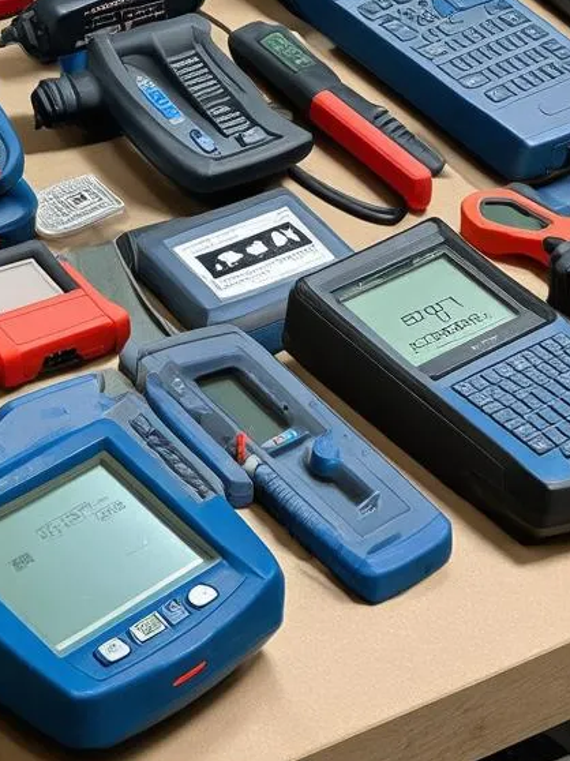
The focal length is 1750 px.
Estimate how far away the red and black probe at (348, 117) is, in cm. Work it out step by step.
Edges: (235, 28), (431, 196)
Actual span ≈ 15.7 cm
Apparent span = √((431 − 235)² + (196 − 28)²) = 258 px
Distance from the camera = focal length × actual span / apparent span = 1750 × 15.7 / 258 = 106.5 cm
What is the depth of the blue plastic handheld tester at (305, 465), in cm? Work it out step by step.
Edges: (131, 340), (405, 589)
Actual span ≈ 17.3 cm
Apparent span = √((405 − 131)² + (589 − 340)²) = 370 px
Distance from the camera = focal length × actual span / apparent span = 1750 × 17.3 / 370 = 81.8 cm
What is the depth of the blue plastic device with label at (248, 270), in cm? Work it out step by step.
Edges: (145, 226), (276, 353)
Actual span ≈ 9.9 cm
Apparent span = √((276 − 145)² + (353 − 226)²) = 182 px
Distance from the camera = focal length × actual span / apparent span = 1750 × 9.9 / 182 = 95.2 cm
